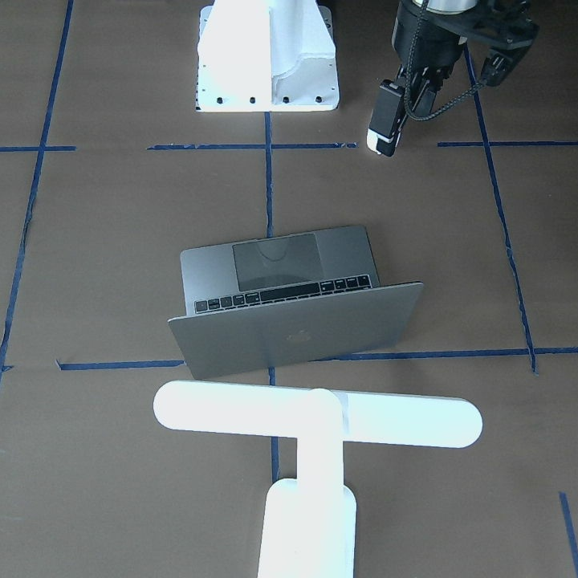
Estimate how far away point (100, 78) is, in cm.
104.8
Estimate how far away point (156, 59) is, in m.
1.07
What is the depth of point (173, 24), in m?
1.12
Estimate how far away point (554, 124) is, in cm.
105.4
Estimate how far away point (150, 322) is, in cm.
85.0
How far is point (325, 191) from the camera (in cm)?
96.5
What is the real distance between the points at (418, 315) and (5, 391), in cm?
62.7
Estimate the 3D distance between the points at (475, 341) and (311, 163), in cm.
41.8
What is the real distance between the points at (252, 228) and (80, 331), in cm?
31.4
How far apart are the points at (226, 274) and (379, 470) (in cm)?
37.5
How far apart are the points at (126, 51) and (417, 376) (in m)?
0.82
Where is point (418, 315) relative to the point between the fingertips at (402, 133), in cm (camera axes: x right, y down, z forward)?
5.9, 22.9, 20.3
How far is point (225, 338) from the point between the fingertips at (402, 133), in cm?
33.1
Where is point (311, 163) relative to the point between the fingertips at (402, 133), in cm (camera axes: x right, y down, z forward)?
-10.9, -3.7, 31.3
